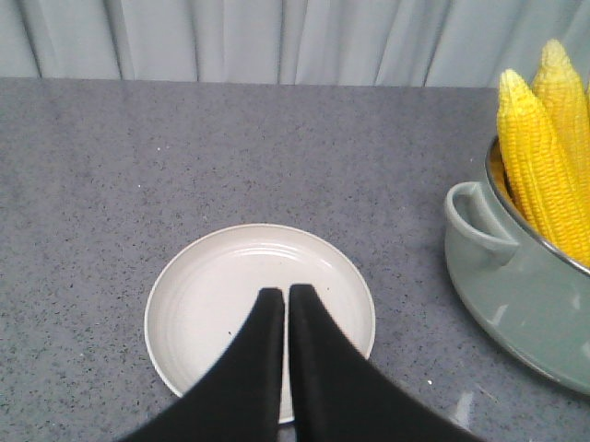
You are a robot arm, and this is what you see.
1. Do we move right or left to line up with the corn at (549, 198)?
right
2. Which way is the white plate from the fingertips, left or right, and how far? In millimeters, please.
72 left
3. Find the depth of the corn at (549, 198). In millimeters, please. Just the number.
373
4. What forward distance along the tool axis separates the fingertips from the white plate? In millimeters, please. Just the number.
263
